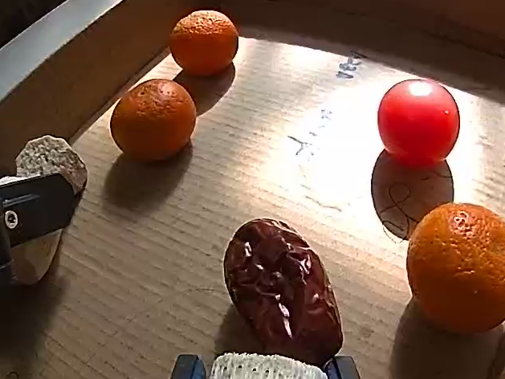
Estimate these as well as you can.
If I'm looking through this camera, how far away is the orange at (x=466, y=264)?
11.5 cm.

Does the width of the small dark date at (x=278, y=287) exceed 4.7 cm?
No.

